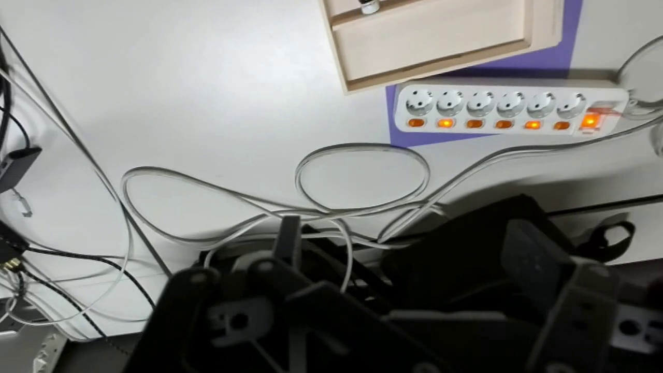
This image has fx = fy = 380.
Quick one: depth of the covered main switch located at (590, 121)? Around 54.4 cm.
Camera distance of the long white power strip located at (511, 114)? Around 54.0 cm.
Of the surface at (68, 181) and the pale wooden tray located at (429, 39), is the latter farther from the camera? No.
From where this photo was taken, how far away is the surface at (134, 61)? Around 52.7 cm.
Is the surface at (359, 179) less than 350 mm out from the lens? No.
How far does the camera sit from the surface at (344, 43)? Around 50.9 cm.
